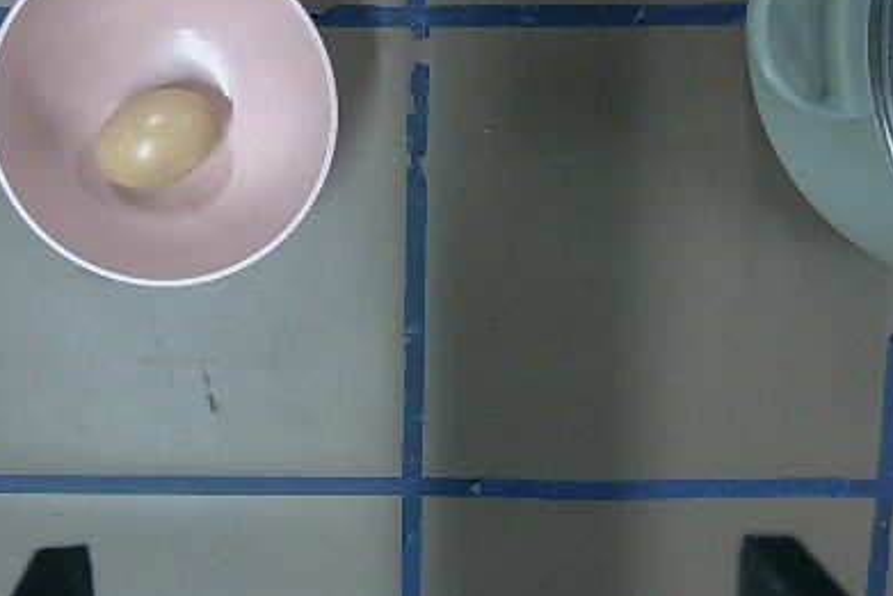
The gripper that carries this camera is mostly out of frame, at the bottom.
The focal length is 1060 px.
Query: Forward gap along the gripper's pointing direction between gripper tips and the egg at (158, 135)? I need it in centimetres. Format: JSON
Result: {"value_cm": 32.0}
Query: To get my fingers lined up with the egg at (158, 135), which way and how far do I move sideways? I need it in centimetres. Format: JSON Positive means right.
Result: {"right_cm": -8.8}
